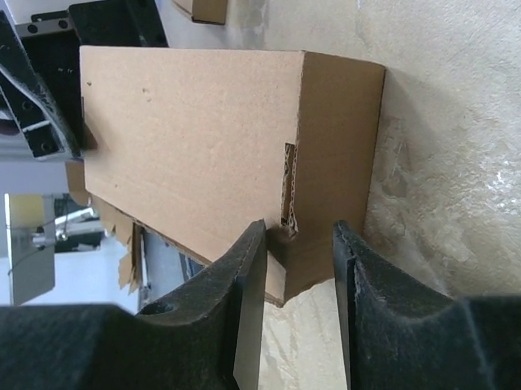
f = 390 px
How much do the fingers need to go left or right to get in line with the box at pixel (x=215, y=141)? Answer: 1.5 in to the left
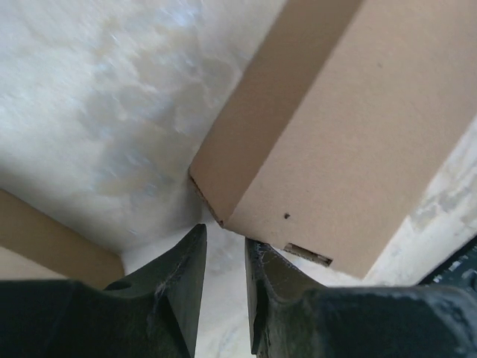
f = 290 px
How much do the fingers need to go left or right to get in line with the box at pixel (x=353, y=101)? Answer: 1.9 in to the right
